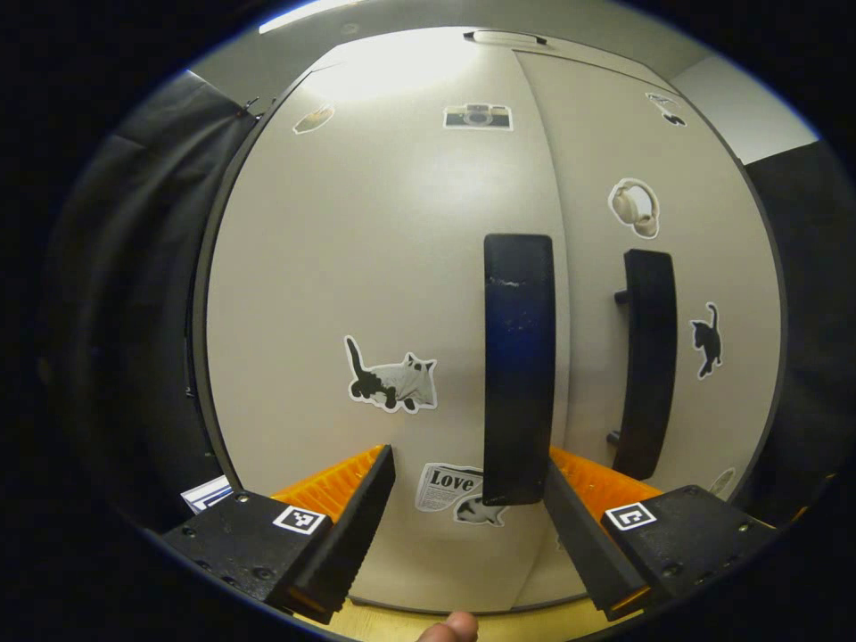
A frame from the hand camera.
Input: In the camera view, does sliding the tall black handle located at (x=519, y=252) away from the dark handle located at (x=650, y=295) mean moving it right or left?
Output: left
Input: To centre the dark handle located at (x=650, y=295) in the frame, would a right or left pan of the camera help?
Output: right
